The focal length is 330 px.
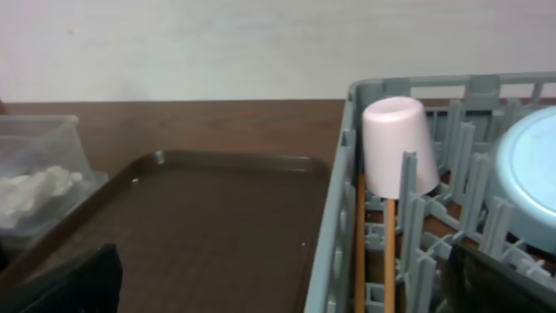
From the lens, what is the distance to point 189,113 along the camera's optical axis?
658mm

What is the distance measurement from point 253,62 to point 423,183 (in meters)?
0.42

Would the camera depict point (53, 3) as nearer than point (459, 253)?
No

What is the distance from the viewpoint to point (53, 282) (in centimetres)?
6.8

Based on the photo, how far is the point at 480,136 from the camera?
404 mm

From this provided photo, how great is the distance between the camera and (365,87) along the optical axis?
40.5 cm

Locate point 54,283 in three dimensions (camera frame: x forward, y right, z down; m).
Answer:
(0.068, -0.046, 0.026)

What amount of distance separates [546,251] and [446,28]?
382mm

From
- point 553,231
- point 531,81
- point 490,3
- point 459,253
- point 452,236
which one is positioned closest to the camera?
point 459,253

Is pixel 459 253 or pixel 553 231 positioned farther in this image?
pixel 553 231

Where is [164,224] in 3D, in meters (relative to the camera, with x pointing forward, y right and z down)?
(0.379, -0.130, 0.077)

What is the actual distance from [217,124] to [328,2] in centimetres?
28.3

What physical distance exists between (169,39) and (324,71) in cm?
32.1

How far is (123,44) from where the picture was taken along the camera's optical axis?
69.7cm

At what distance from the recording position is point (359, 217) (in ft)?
1.05

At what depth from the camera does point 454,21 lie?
1.659ft

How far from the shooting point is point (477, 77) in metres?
0.38

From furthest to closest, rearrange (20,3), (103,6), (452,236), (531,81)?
(20,3) > (103,6) > (531,81) > (452,236)

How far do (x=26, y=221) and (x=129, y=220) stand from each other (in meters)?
0.11

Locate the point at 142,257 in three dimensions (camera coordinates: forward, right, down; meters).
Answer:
(0.340, -0.139, 0.104)

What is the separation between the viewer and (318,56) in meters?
0.59

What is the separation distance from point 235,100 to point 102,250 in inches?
24.36

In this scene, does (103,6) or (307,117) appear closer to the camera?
(307,117)
